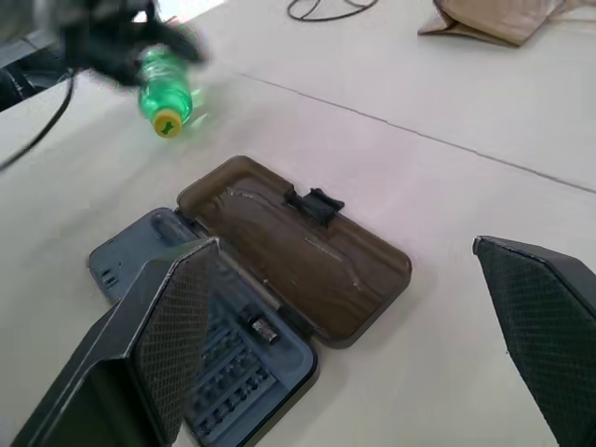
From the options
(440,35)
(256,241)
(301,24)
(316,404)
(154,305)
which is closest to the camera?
(154,305)

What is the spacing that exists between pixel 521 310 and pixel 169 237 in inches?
11.03

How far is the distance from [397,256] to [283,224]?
0.093 m

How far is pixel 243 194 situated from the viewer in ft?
1.088

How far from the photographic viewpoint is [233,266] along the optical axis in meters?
0.278

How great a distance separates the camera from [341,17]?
0.585 metres

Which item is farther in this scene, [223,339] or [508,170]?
[508,170]

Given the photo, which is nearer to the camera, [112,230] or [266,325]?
[266,325]

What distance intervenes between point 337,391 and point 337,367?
1.4 cm

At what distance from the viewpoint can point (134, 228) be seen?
327 millimetres

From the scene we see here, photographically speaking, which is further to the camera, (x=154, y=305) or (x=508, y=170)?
(x=508, y=170)

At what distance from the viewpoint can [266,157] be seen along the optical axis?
14.64 inches

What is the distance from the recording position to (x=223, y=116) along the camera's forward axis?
1.461 ft

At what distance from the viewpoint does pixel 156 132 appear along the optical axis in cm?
40.7

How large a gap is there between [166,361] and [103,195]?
1.204 feet

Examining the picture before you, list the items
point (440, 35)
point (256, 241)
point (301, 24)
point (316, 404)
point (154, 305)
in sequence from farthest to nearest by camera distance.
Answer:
point (301, 24), point (440, 35), point (256, 241), point (316, 404), point (154, 305)

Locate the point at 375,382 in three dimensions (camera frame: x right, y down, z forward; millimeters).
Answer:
(48, 92, 212)

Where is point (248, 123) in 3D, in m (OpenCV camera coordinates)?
(-0.052, -0.115, 0.425)

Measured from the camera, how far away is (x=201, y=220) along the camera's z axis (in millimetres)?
321

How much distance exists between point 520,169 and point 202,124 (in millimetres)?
337

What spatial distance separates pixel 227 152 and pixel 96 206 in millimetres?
145

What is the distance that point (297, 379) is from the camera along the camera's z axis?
21.3 cm

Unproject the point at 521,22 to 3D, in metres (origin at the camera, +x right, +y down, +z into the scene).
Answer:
(0.284, -0.250, 0.452)
